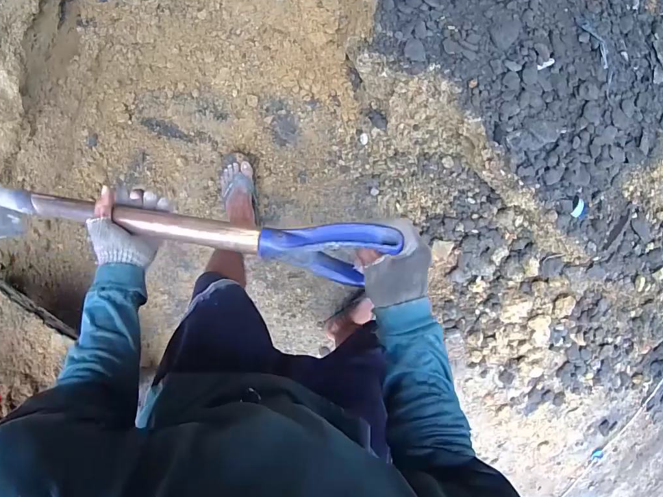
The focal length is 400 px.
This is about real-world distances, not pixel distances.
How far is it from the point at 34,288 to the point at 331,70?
1348 millimetres

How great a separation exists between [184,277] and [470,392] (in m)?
1.088

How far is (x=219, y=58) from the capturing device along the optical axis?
109.5 centimetres

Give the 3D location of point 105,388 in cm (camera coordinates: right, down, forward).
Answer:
(-23.0, 15.1, 34.9)

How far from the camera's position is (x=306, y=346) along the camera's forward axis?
51.45 inches

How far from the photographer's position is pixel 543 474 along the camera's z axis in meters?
1.437

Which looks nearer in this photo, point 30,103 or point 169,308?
point 30,103

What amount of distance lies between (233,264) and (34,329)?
2.007ft

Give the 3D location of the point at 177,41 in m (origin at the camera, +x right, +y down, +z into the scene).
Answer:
(-0.477, -0.632, 1.049)

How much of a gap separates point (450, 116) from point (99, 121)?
3.596ft

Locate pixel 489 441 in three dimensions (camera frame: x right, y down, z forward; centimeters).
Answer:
(63.0, 78.3, 137.8)

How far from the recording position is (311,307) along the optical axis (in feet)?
4.192

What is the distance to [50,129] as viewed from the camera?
1.019 m

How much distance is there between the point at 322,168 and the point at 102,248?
80.2 cm

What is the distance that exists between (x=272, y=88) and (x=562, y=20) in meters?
0.841

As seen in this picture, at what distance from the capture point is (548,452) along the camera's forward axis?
1.406m

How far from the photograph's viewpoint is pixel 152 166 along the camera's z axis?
120.9cm

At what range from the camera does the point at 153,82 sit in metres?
1.128

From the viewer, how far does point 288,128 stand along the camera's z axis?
1.173m
